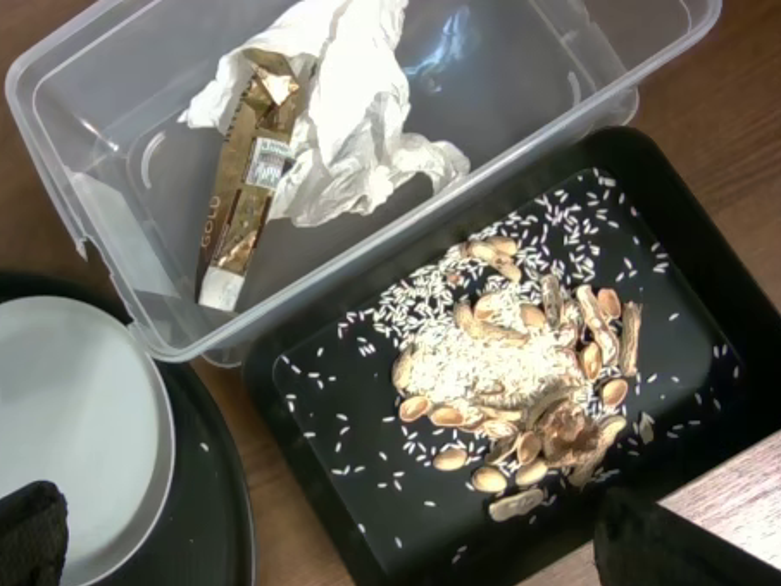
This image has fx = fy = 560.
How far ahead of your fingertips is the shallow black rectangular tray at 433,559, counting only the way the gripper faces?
173 mm in the pointing direction.
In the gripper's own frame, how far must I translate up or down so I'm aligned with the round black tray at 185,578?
Move 230 mm down.
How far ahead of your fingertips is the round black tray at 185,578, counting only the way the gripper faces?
177 mm in the pointing direction.
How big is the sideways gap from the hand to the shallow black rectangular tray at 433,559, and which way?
About 63 mm right, I think.
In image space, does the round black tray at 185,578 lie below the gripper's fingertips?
Yes.
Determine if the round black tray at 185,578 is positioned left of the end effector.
Yes.
